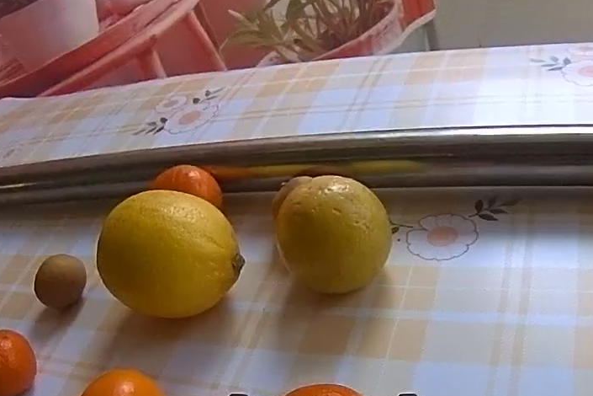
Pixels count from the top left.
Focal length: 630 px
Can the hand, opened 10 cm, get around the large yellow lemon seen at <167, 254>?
yep
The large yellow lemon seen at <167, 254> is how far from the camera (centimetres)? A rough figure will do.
roughly 24 cm
